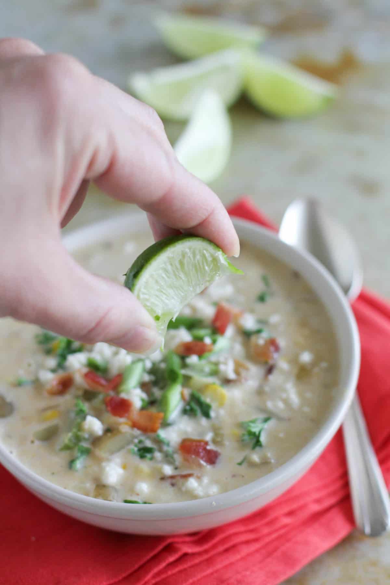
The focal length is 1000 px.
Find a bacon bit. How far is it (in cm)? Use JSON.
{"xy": [198, 451], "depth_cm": 39.8}
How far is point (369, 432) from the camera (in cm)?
45.9
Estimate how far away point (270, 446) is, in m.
0.40
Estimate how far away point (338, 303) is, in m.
0.46
